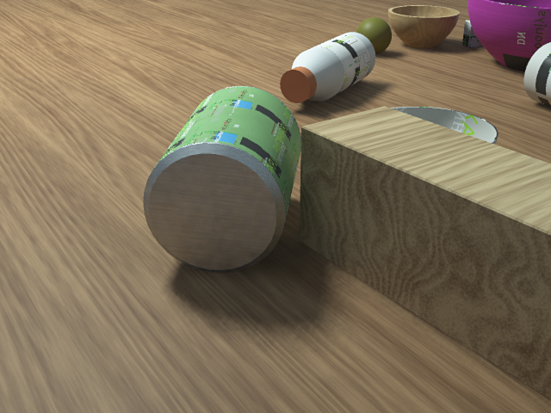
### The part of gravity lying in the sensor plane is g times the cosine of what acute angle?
26°.

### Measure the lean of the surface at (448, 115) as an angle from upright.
8°.

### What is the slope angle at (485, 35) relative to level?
61°.

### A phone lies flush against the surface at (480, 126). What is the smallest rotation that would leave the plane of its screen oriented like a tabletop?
80°.

